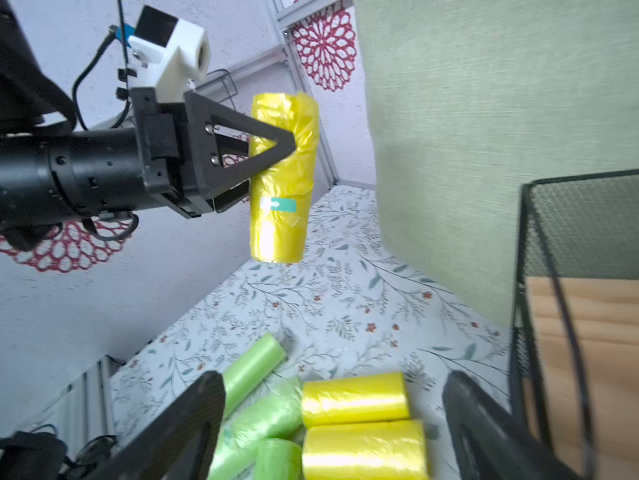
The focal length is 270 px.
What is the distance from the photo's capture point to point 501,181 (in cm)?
25.6

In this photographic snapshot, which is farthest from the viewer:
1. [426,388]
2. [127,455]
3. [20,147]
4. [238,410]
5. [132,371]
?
[132,371]

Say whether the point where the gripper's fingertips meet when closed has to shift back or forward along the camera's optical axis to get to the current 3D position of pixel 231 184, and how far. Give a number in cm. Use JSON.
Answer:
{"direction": "forward", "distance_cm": 9.5}

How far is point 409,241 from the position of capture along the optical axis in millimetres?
398

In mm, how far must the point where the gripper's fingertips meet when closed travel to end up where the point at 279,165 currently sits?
159

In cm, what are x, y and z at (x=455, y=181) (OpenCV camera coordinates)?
(15.4, -6.1, 29.2)

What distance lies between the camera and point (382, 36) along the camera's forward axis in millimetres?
307

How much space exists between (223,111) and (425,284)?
0.399 m

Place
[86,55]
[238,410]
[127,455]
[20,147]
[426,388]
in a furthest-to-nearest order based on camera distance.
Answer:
[86,55], [238,410], [426,388], [20,147], [127,455]

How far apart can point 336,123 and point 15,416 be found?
3.053 feet

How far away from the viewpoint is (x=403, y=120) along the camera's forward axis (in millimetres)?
313

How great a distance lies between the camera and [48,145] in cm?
16.8

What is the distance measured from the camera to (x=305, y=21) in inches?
25.07

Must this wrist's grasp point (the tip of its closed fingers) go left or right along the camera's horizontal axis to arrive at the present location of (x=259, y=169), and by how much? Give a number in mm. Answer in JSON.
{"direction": "left", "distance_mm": 49}

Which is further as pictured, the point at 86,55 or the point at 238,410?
the point at 86,55

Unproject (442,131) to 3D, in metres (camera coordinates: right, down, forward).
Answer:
(0.133, -0.109, 0.280)

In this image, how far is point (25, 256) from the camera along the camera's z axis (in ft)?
1.723

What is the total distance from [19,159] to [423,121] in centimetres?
32.7

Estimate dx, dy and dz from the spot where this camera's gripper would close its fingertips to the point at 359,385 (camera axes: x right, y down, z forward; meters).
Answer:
(0.046, 0.122, 0.243)

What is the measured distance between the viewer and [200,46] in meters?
0.214

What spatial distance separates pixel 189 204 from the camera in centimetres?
20.1

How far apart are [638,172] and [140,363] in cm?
76.0

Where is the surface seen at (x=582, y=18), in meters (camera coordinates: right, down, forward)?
(0.186, -0.146, 0.177)

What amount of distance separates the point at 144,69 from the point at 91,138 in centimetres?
6.9

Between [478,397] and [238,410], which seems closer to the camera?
[478,397]

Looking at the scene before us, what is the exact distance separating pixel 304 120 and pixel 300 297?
0.382 metres

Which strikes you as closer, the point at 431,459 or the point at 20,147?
the point at 20,147
